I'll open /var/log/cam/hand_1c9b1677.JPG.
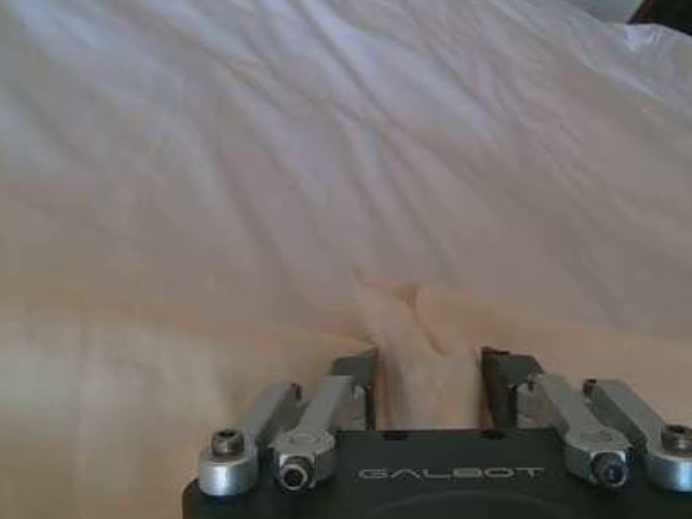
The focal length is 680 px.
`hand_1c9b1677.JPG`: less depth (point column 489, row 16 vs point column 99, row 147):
point column 99, row 147
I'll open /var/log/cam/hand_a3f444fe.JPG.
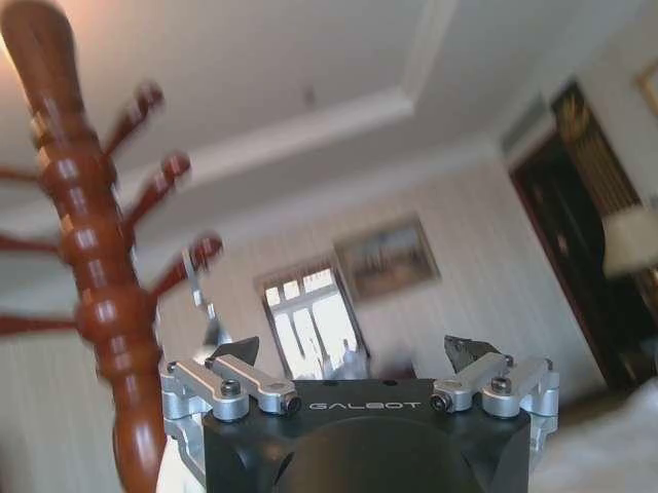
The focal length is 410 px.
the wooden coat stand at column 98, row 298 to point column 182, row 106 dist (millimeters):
1960
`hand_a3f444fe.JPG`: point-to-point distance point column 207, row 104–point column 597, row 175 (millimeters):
2554
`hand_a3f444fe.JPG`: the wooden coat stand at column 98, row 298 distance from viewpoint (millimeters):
446
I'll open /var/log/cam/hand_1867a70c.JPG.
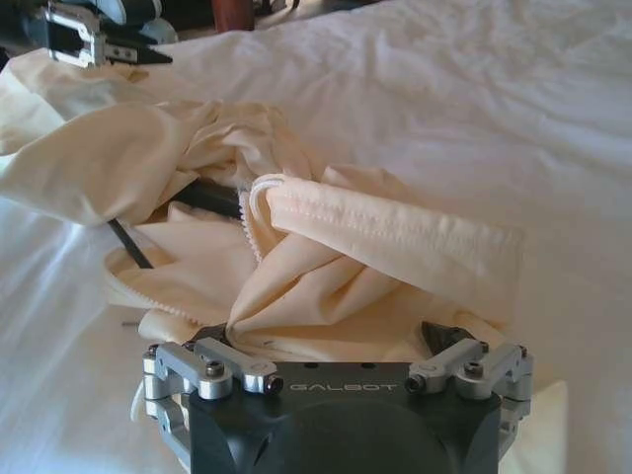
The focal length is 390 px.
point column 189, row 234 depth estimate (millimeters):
307
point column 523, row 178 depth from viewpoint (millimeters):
399
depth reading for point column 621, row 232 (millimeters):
333
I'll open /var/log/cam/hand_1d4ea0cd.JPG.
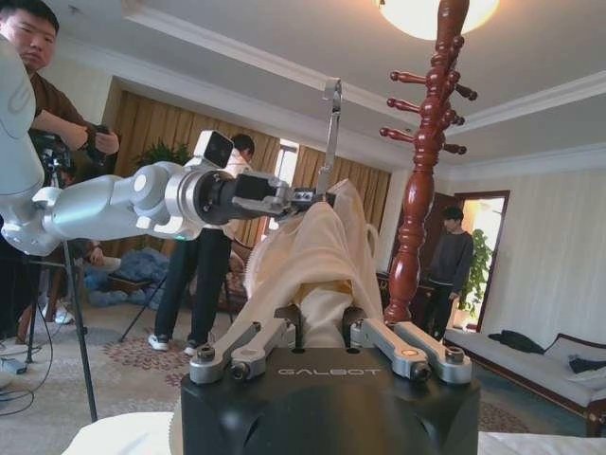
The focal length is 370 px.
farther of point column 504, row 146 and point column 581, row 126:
point column 504, row 146
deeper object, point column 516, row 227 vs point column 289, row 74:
point column 516, row 227
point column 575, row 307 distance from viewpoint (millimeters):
3490
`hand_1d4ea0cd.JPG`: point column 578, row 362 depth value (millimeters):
3077
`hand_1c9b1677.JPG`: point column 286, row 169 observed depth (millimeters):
350
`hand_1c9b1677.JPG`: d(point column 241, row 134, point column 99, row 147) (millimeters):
85
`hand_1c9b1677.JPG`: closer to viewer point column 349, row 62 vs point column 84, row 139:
point column 84, row 139
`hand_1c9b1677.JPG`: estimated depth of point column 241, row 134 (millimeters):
353
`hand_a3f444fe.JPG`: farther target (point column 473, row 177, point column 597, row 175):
point column 473, row 177
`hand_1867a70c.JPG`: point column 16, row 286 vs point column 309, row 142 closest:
point column 16, row 286
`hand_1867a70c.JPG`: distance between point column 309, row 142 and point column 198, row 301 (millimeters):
250
